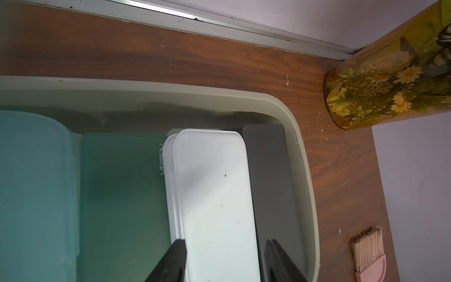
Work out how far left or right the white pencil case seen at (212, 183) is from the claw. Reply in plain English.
Close to 0.013 m left.
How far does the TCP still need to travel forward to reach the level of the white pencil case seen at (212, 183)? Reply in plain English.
0.063 m.
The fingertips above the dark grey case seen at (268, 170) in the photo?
No.
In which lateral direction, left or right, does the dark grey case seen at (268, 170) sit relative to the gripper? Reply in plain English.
Pretty sure it's right.
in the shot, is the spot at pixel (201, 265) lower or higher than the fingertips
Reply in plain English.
The spot at pixel (201, 265) is lower in the shot.
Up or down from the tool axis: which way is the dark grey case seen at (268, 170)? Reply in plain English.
Shift down.
